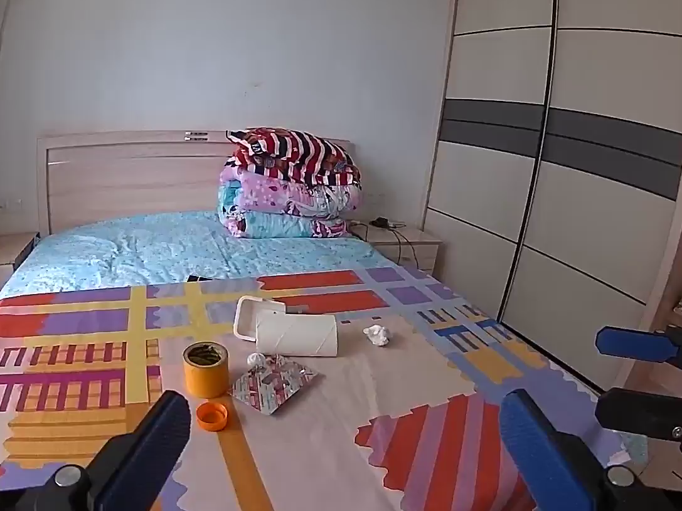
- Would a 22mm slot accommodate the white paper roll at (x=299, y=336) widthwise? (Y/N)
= N
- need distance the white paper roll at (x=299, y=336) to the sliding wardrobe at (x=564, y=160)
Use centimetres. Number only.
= 161.5
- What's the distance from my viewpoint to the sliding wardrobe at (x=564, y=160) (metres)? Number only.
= 1.478
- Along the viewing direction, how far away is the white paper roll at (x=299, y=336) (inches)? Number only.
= 16.0
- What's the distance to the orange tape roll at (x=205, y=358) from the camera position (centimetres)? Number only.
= 34.3
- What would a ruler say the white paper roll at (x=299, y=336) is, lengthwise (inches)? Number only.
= 3.4
